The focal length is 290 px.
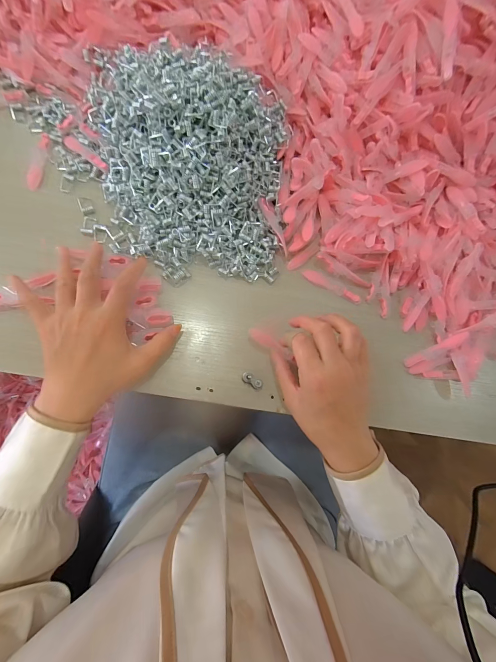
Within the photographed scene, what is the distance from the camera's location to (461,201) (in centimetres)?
38.0

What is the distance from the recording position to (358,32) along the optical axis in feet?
1.16

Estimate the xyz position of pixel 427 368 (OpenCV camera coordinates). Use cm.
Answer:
(21.7, 4.5, 35.3)

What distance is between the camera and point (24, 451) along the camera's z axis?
0.25 m

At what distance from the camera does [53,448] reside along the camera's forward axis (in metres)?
0.25

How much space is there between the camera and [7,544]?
239 millimetres

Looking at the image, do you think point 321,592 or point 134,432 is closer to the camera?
point 321,592

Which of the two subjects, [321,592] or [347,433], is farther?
[347,433]

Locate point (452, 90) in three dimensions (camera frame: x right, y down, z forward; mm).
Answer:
(259, -304, 370)

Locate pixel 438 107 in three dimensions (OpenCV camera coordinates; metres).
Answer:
(0.244, -0.286, 0.374)

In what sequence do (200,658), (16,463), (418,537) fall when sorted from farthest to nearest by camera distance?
1. (418,537)
2. (16,463)
3. (200,658)

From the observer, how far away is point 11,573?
0.791 ft

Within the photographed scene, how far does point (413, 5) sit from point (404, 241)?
27.8cm

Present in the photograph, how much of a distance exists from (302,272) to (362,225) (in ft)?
0.30

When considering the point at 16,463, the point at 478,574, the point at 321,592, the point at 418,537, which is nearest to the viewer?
the point at 321,592

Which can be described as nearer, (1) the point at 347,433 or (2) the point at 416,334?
(1) the point at 347,433

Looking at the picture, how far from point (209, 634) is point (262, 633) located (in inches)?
1.45

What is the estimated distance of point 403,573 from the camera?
27.4 cm

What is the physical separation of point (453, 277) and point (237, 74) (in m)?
0.36

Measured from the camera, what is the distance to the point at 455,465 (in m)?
1.06

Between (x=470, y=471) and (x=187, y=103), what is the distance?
1.32 m

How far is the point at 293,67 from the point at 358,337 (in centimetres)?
38.1

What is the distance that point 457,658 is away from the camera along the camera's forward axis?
206 millimetres
